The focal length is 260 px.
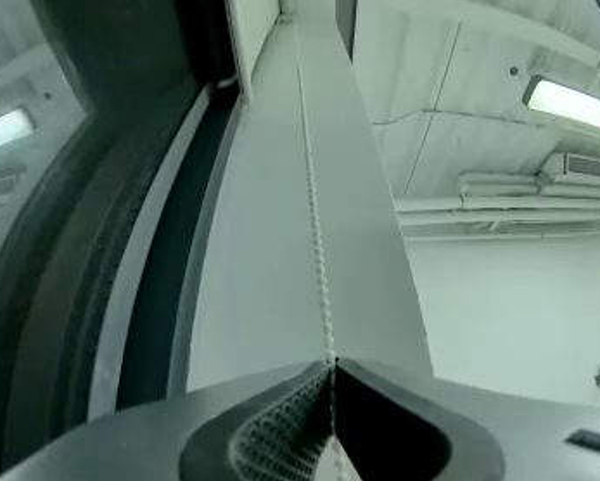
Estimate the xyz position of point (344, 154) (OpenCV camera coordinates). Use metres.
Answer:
(0.067, -0.131, 0.382)

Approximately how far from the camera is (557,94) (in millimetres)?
1022

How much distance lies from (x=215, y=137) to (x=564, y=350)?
121.93 inches

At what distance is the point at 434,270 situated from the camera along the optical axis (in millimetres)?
2265

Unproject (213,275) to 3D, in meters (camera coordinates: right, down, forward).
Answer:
(-0.097, 0.040, 0.290)

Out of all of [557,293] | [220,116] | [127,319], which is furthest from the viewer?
[557,293]

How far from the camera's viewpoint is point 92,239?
196mm

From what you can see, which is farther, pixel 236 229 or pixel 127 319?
pixel 236 229

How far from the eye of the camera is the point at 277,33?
767 millimetres

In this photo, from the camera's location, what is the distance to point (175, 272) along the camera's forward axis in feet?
0.828

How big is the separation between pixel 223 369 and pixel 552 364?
9.469 ft

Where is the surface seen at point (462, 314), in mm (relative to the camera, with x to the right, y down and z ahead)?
(1439, 675, 2023)

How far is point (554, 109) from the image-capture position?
43.75 inches

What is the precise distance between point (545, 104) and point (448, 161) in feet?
3.284

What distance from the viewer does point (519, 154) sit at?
1890mm

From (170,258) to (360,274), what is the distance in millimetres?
200

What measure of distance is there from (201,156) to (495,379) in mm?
2583

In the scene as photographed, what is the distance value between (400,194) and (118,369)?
8.691ft

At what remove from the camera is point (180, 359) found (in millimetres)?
224

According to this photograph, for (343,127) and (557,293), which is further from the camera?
(557,293)

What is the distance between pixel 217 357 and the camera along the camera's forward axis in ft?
0.801

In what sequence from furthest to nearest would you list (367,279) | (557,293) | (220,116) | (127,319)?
(557,293)
(220,116)
(367,279)
(127,319)

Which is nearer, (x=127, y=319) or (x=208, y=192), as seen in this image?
(x=127, y=319)
